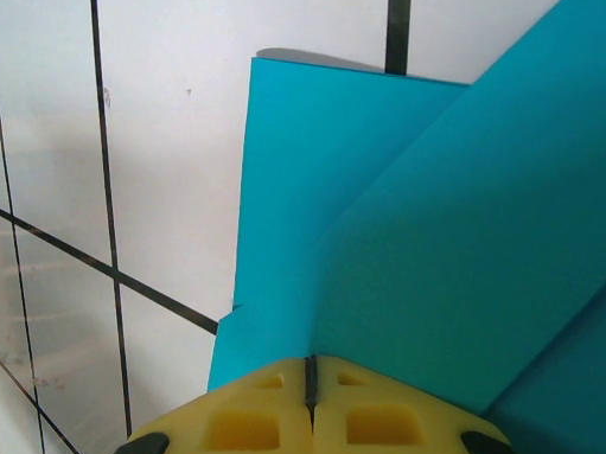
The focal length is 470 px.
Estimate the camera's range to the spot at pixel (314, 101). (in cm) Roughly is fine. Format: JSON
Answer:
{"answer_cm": 8}
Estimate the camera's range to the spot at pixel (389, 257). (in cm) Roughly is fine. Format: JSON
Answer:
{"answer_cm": 8}
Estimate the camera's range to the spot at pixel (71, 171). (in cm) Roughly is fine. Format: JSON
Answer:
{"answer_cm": 16}
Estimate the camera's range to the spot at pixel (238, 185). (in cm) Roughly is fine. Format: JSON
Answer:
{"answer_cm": 10}
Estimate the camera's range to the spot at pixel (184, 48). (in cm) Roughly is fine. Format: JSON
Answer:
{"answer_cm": 11}
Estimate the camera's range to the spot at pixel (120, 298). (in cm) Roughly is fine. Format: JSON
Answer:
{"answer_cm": 15}
